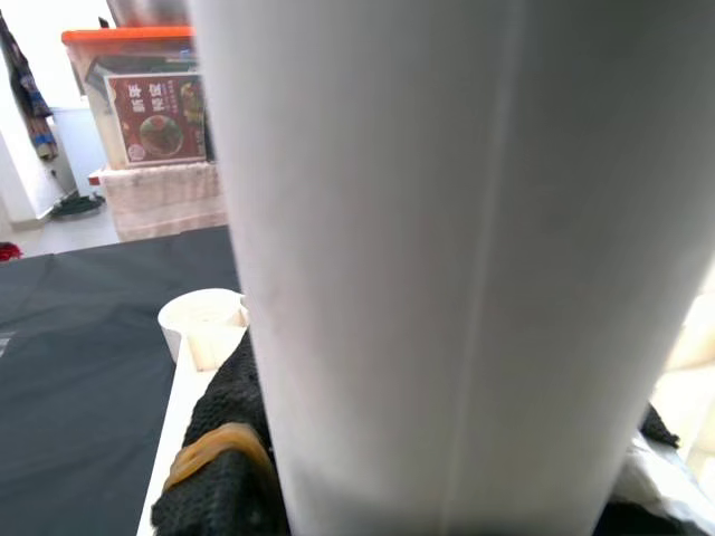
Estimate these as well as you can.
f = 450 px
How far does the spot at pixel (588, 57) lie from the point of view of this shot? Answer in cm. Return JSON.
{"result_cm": 4.0}
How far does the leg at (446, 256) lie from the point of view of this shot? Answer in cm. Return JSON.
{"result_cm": 4.7}
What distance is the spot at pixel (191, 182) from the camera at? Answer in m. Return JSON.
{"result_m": 1.028}
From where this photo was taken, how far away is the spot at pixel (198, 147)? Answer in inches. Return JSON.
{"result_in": 40.8}
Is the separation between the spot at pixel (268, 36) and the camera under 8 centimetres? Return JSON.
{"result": true}
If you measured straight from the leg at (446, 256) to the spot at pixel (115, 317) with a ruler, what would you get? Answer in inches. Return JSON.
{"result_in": 15.7}
